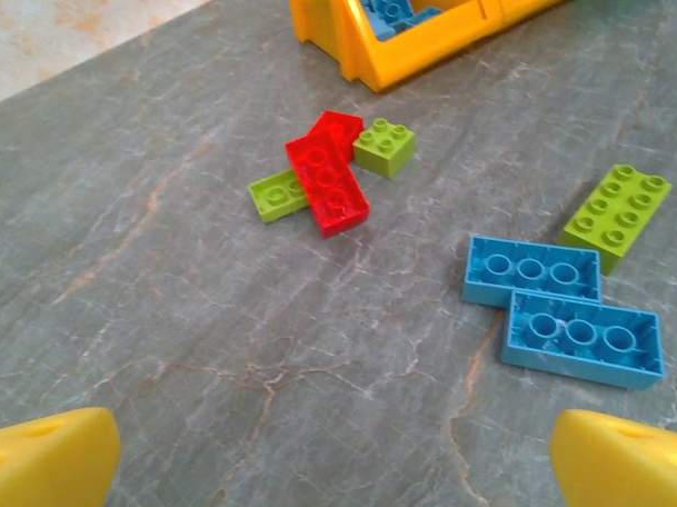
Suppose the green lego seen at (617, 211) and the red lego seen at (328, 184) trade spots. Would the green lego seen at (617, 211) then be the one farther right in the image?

no

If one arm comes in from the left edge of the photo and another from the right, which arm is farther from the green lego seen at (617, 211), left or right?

left

